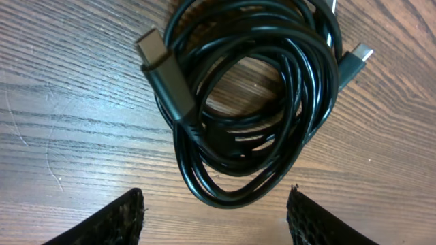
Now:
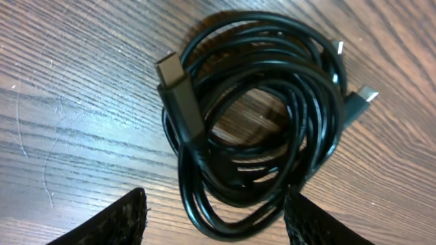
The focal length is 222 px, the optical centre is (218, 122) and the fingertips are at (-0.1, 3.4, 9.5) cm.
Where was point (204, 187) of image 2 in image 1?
[202, 160]
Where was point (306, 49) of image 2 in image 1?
[297, 9]
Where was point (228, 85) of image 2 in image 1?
[217, 56]
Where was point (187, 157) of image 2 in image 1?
[181, 134]
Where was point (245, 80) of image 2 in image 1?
[235, 50]
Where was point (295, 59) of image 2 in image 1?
[285, 23]
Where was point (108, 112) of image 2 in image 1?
[100, 95]
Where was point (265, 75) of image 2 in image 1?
[256, 42]
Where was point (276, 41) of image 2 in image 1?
[265, 4]
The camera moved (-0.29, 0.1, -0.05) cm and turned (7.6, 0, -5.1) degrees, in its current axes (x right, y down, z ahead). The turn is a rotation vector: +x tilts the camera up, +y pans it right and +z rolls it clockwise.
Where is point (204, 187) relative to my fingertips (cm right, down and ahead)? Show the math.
Same point in image 1: (202, 160)
Lens distortion: small
Without the rotation = (202, 160) rotated by (-7.6, 0, 5.1) degrees = (197, 190)
Parallax in x = 197 − 204 = -7 px, too small to triangulate
Depth by eye ≈ 9.9 cm
Right of the camera = (x − centre x) × depth / focal length = (204 − 218) × 9.9 / 222 = -0.6 cm
Down from the camera = (y − centre y) × depth / focal length = (187 − 122) × 9.9 / 222 = 2.9 cm
Offset = (right, down, depth) − fingertips = (-0.6, 2.9, 9.9) − (-0.1, 3.4, 9.5) = (-0.5, -0.5, 0.4) cm
Between the fingers? maybe
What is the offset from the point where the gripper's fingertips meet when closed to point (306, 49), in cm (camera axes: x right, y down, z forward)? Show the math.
Same point in image 1: (297, 9)
Lens distortion: small
Without the rotation = (297, 9) rotated by (-7.6, 0, 5.1) degrees = (301, 51)
Parallax in x = 301 − 306 = -5 px, too small to triangulate
Depth by eye ≈ 12.1 cm
Right of the camera = (x − centre x) × depth / focal length = (306 − 218) × 12.1 / 222 = 4.8 cm
Down from the camera = (y − centre y) × depth / focal length = (49 − 122) × 12.1 / 222 = -4.0 cm
Offset = (right, down, depth) − fingertips = (4.8, -4.0, 12.1) − (-0.1, 3.4, 9.5) = (4.9, -7.4, 2.6) cm
Between the fingers? no
